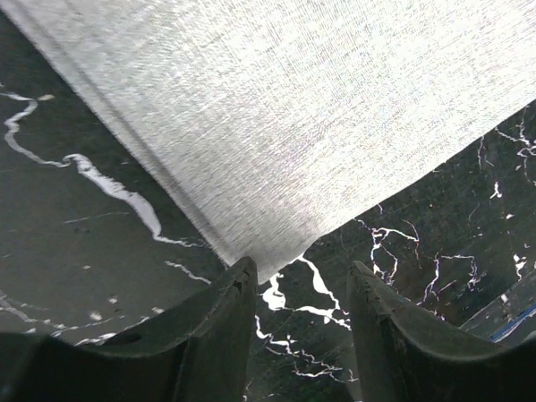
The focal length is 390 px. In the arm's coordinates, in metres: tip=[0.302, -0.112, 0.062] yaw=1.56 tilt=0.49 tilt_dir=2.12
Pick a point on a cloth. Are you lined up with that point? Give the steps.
Cloth: pixel (288, 106)
Spot straight below the gripper: (265, 210)
Offset right in the image ≈ 0.014 m
Offset up in the image ≈ 0.046 m
Image right, in the arm's axes = (cos(yaw), sin(yaw)) = (cos(1.56), sin(1.56)) = (0.011, 1.000)
Image up, in the arm's axes = (-sin(yaw), cos(yaw)) = (-1.000, 0.011)
Move = offset right × image right + offset up × image up = 0.014 × (0.011, 1.000) + 0.046 × (-1.000, 0.011) = (-0.046, 0.015) m
New position = tip + move = (0.302, -0.112) + (-0.046, 0.015) = (0.256, -0.097) m
Distance to move = √((-0.046)² + 0.015²) = 0.048 m
Lined up (within 0.02 m)? 0.048 ≥ 0.02, so no
